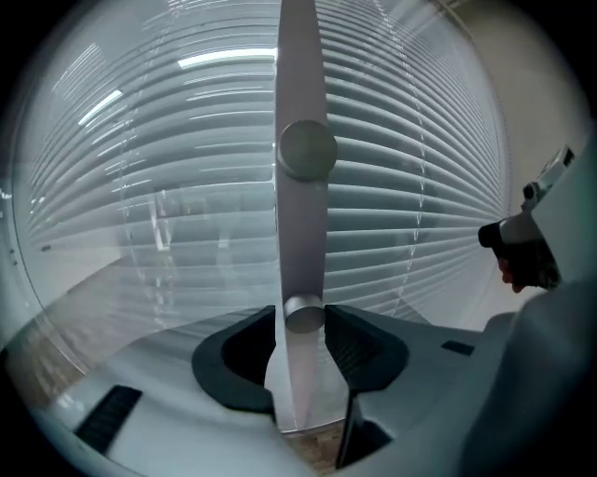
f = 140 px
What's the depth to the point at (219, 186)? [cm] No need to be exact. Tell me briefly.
The camera is separated from the point at (219, 186) by 10 centimeters.
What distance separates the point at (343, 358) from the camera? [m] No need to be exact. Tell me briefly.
From where the picture was taken, the point at (343, 358) is about 0.07 meters away.
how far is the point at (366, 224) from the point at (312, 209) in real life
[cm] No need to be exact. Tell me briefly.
Straight-line distance, the point at (312, 209) to the point at (366, 224): 9 centimeters.
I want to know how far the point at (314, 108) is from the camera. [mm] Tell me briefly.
The point at (314, 108) is at a depth of 67 millimeters.
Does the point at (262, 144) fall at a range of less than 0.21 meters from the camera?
yes
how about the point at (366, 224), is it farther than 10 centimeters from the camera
yes
